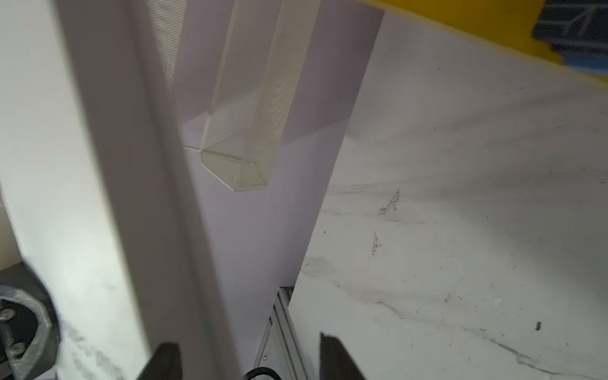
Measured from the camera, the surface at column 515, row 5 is 14.4 centimetres away.
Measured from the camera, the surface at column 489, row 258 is 34.8 centimetres away.
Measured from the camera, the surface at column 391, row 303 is 45.4 centimetres away.
